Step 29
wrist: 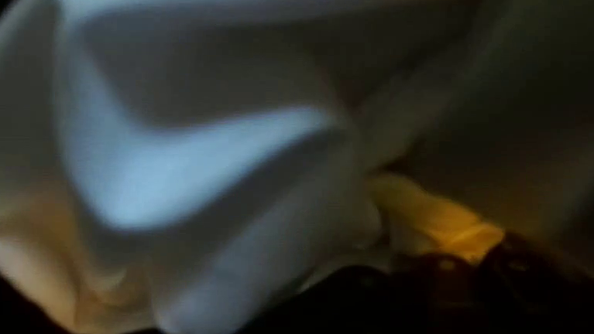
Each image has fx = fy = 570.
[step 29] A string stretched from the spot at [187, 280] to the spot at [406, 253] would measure 4.8 centimeters.
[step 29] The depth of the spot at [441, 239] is 12.5 centimeters.
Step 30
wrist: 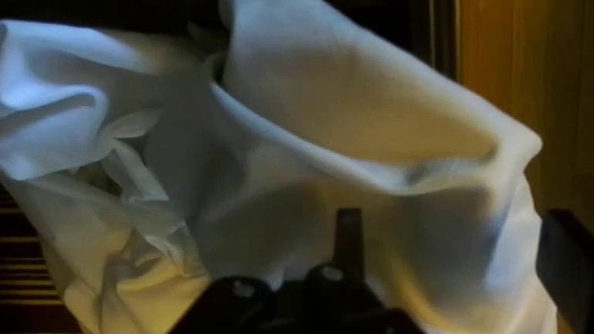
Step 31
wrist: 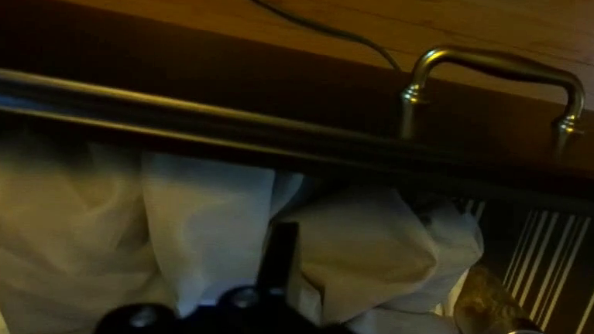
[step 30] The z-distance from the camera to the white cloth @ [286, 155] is 17.3 centimeters.
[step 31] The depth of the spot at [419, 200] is 29.1 centimeters.
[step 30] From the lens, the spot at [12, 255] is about 45.5 centimeters away.
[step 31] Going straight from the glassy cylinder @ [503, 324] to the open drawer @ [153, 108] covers 26.7 centimeters.
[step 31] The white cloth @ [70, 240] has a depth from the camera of 24.0 centimeters.
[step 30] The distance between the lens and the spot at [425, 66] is 16.1 centimeters.
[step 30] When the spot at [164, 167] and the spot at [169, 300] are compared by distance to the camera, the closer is the spot at [164, 167].
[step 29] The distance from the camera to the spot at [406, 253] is 12.7 centimeters.
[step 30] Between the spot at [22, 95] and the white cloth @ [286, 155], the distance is 11.0 centimeters.
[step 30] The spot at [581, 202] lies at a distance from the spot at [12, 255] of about 110.2 centimeters.
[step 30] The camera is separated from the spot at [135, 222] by 26.8 centimeters.
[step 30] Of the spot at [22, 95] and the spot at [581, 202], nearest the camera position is the spot at [22, 95].
